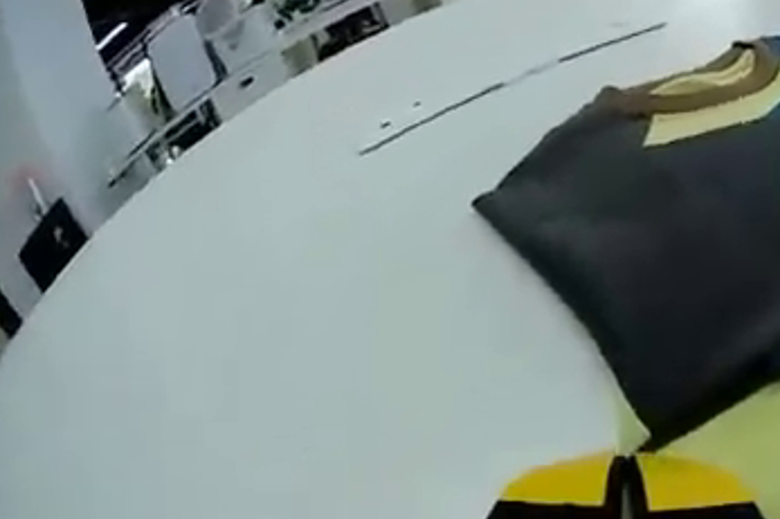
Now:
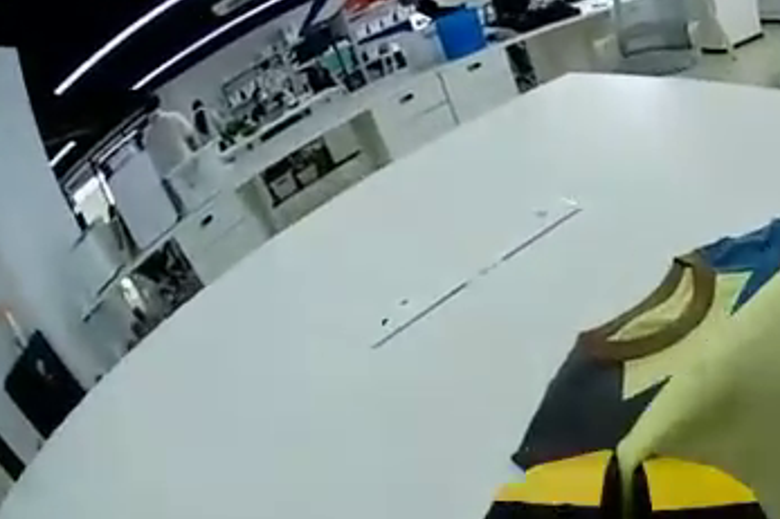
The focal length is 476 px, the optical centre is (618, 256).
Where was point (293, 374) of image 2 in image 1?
[265, 188]
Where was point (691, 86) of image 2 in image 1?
out of view
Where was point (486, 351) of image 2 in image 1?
[510, 149]
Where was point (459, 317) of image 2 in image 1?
[483, 116]
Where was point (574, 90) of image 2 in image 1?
out of view
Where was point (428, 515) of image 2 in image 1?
[351, 374]
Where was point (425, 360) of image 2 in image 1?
[423, 161]
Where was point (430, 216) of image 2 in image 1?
[476, 35]
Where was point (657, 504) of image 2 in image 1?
on the gripper
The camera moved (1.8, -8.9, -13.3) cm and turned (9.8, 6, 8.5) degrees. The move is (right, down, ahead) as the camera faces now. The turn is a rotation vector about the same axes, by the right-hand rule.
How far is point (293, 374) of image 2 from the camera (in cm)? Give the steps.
In image 1: (265, 188)
Lens distortion: too large to triangulate
Estimated depth ≈ 43.4 cm
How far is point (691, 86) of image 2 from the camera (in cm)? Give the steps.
In image 1: out of view, so can't triangulate
Estimated depth ≈ 88.9 cm
